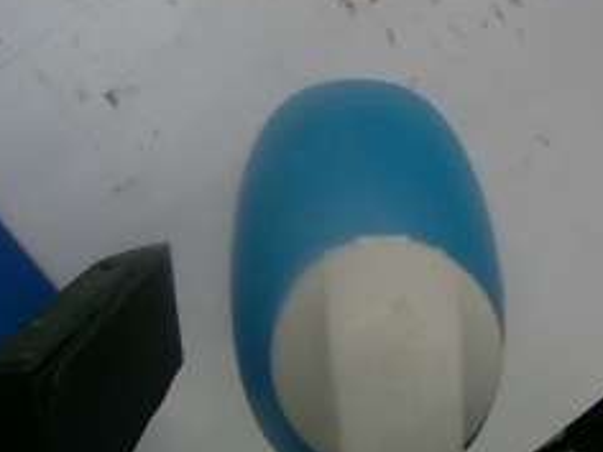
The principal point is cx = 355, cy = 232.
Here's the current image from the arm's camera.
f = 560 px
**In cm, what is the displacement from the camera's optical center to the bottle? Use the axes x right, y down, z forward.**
(0.2, 0.6, 7.6)

